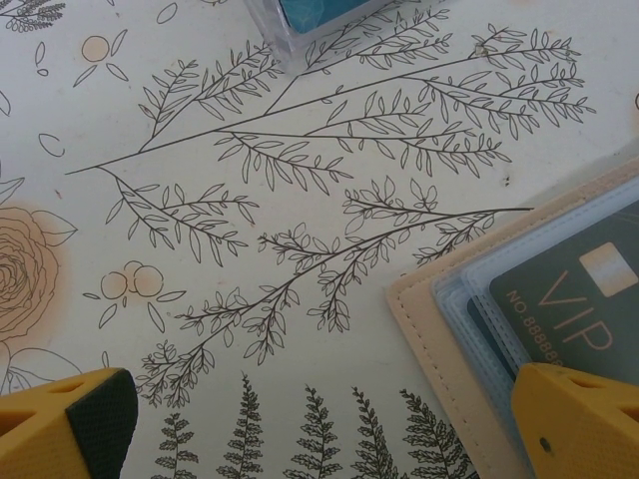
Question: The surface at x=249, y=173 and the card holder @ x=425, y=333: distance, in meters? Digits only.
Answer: 0.068

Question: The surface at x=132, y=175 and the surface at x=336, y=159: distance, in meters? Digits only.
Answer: 0.062

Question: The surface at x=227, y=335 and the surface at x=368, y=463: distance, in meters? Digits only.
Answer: 0.051

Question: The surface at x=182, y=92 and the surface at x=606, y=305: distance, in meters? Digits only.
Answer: 0.130

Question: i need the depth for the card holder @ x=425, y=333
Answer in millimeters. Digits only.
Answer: 107

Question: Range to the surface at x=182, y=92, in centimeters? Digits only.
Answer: 12.1

